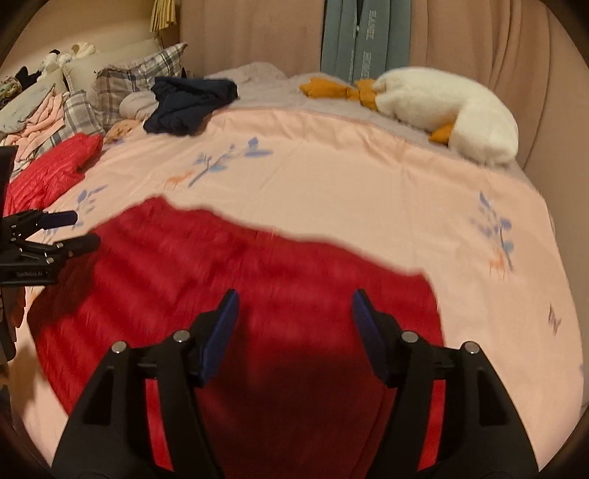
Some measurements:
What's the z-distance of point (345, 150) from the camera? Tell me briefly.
481 mm or so.
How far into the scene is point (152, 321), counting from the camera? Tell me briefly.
128 mm.
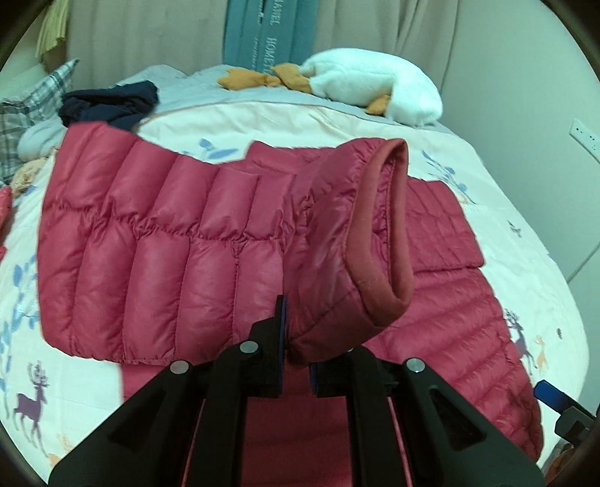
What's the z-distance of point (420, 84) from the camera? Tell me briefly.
521 mm or so.
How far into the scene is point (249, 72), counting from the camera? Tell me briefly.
649 mm.
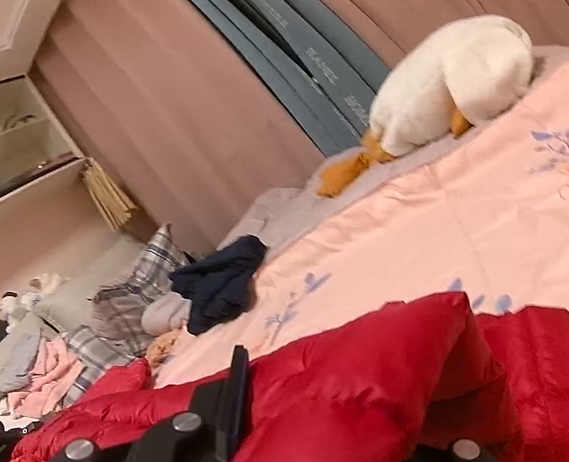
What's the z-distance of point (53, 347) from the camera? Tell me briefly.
1000 mm or so.
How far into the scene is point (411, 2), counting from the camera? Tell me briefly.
1082 mm.
